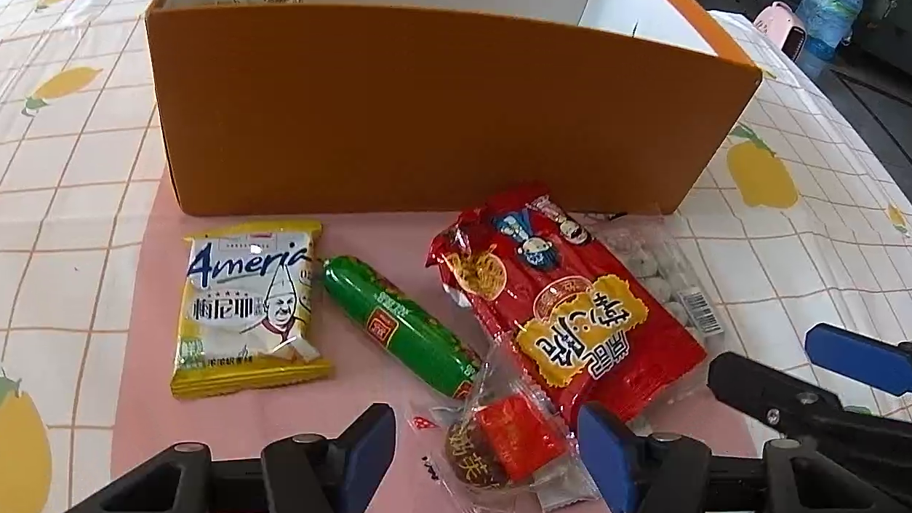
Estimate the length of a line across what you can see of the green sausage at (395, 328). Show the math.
True size: about 2.1 cm
Edge pixels: (382, 344), (416, 304)
Size in the image = sqrt((416 - 382)^2 + (344 - 304)^2) = 52 px
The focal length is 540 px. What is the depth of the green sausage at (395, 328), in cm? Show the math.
Depth = focal length * true size / size in the image = 540 * 2.1 / 52 = 21.8 cm
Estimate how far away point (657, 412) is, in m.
0.23
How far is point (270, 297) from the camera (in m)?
0.21
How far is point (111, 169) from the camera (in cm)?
24.9
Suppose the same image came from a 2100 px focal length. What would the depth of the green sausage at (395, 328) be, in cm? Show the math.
Depth = focal length * true size / size in the image = 2100 * 2.1 / 52 = 84.8 cm
